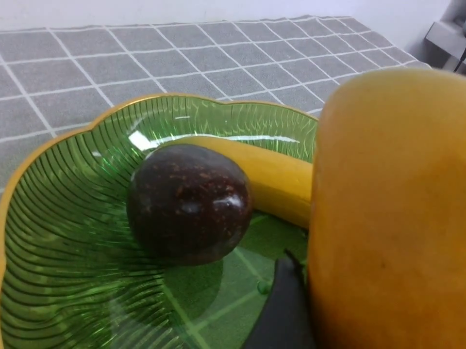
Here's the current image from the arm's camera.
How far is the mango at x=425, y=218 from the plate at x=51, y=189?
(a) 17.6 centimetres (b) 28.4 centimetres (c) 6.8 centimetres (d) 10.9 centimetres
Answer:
(a)
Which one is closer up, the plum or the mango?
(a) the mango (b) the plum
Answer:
(a)
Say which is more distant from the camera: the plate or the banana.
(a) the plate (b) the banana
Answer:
(b)
